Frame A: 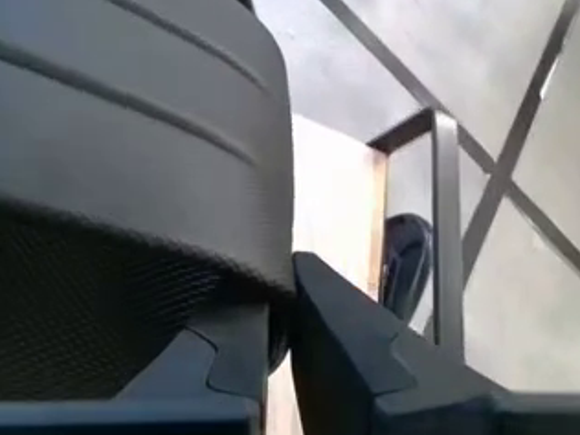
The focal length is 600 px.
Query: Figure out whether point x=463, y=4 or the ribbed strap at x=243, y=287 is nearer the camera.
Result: The ribbed strap at x=243, y=287
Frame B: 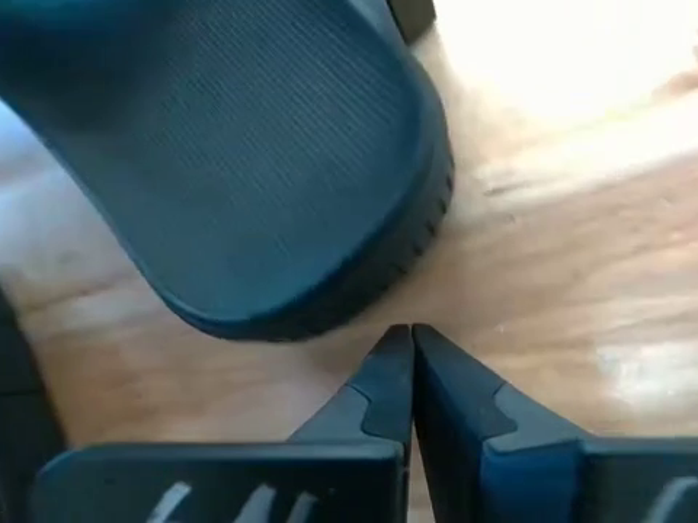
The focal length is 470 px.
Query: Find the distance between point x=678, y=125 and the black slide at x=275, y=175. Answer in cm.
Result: 9 centimeters
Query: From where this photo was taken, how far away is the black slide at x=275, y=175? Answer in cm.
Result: 10 centimeters
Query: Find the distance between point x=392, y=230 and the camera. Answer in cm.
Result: 9 centimeters
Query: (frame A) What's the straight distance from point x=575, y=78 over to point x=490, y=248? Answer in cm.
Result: 97 centimeters
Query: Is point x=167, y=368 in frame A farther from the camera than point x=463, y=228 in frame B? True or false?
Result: False
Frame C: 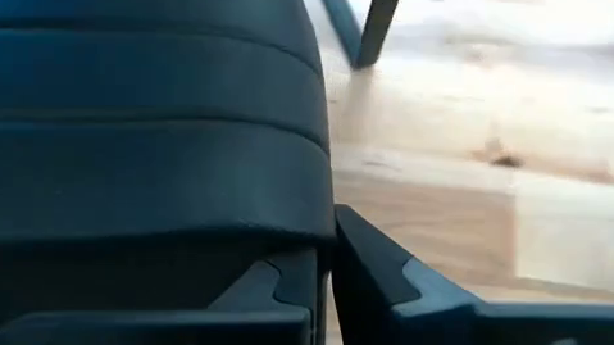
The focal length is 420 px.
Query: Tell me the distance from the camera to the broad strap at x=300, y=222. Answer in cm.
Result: 9 centimeters
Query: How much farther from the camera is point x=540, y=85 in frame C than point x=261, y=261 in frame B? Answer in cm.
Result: 10 centimeters
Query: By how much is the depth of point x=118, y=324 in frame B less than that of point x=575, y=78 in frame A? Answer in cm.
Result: 221 centimeters
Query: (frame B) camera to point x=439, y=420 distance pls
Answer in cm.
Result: 8 centimeters
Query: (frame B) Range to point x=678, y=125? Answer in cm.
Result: 10 centimeters
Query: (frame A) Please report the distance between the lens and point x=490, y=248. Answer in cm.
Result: 181 centimeters
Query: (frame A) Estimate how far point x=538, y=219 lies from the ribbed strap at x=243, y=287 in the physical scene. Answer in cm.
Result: 204 centimeters
